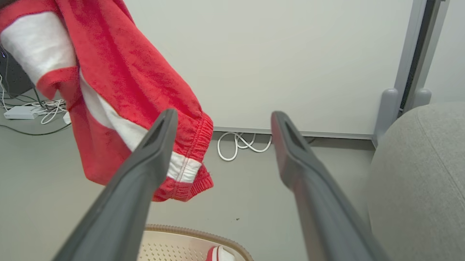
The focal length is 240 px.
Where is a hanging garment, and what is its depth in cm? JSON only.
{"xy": [112, 78], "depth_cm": 15.3}
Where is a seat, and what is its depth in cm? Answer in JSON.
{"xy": [459, 174], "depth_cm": 26.0}
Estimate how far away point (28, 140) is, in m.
1.045
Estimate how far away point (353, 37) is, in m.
0.588
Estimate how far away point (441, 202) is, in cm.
25.6
